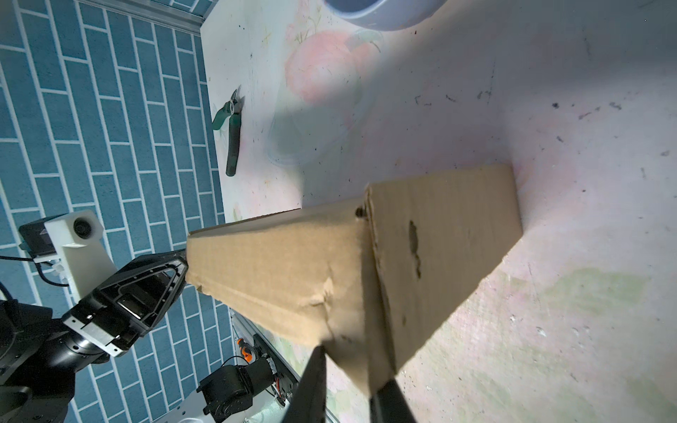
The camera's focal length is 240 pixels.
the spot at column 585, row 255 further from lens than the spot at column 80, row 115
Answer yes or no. no
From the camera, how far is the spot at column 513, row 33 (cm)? 16.4 centimeters
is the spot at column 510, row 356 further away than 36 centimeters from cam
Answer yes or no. no
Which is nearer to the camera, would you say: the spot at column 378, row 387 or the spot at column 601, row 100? the spot at column 378, row 387
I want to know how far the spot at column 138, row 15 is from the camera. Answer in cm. 55.3 centimeters
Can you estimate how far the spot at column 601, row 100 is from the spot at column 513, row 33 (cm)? 6.8 centimeters
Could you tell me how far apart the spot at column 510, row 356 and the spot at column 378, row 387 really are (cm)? 19.0 centimeters
